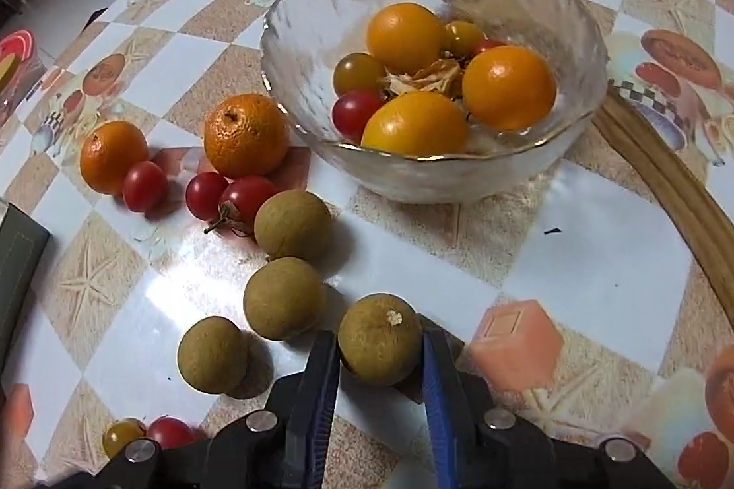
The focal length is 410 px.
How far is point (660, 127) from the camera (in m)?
0.148
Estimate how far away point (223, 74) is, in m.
0.206
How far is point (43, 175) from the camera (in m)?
0.210
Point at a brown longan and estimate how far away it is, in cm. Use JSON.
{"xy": [382, 336], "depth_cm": 11.0}
